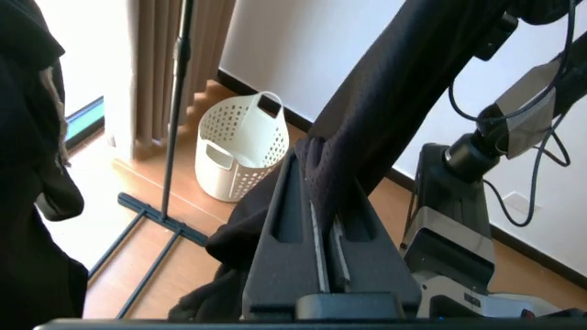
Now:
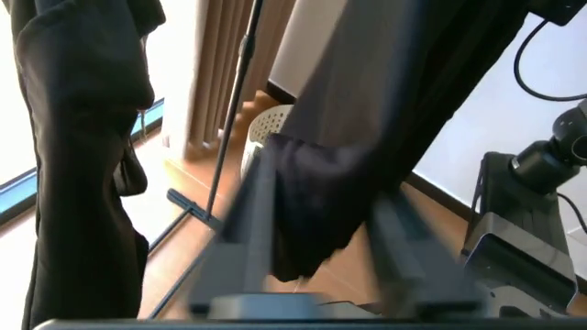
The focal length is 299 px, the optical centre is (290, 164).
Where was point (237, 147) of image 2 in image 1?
[189, 142]
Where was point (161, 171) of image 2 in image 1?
[110, 175]
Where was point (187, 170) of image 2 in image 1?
[137, 171]
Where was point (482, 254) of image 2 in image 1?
[417, 247]
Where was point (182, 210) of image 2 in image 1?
[135, 214]
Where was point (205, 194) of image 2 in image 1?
[159, 195]
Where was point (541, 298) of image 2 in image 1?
[466, 282]
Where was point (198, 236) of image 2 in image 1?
[155, 239]
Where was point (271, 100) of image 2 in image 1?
[224, 90]
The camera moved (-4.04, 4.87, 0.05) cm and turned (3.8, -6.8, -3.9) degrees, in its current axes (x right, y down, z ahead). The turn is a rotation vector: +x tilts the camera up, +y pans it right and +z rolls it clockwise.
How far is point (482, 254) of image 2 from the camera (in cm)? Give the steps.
In image 1: (417, 247)
Lens distortion: small
With the camera's turn undone = (417, 247) rotated by (-3.8, 6.8, 3.9) degrees = (458, 285)
Parallax in y = 285 − 254 = 31 px
Pixels from centre = 285 − 164 = 121 px
Depth = (focal length × move down − pixels from centre × move ahead) / parallax = (299 × 4.87 − 121 × 0.05) / 31 = (1456.13 − 6.05) / 31 = 1450.08 / 31 = 46.8 cm
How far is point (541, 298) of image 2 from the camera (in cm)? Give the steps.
In image 1: (466, 282)
Lens distortion: small
With the camera's turn undone = (466, 282) rotated by (-3.8, 6.8, 3.9) degrees = (514, 331)
Parallax in y = 331 − 298 = 33 px
Pixels from centre = 331 − 164 = 167 px
Depth = (focal length × move down − pixels from centre × move ahead) / parallax = (299 × 4.87 − 167 × 0.05) / 33 = (1456.13 − 8.35) / 33 = 1447.78 / 33 = 43.9 cm
